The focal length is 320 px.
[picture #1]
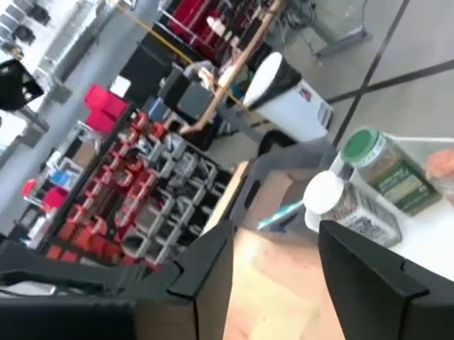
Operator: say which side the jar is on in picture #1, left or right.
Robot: Right
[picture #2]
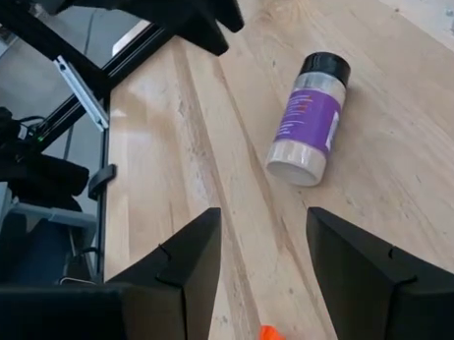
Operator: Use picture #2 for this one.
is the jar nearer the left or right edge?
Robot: Right
